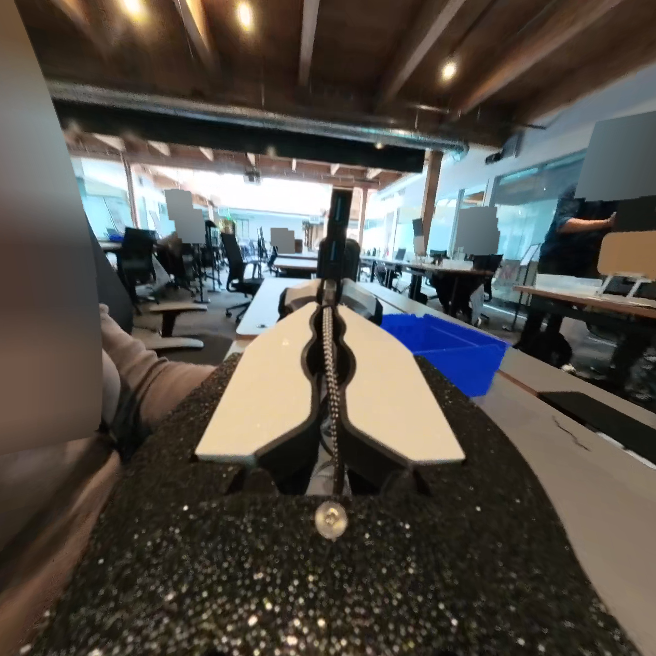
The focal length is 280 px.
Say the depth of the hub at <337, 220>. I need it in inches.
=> Around 5.4 inches
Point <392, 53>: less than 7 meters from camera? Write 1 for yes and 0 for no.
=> 1
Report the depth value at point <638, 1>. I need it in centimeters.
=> Around 272.1 centimeters
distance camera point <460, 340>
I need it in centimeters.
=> Around 55.4 centimeters
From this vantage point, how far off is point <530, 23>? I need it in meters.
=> Around 3.037 meters
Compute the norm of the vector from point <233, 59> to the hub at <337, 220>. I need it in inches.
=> Around 218.5 inches
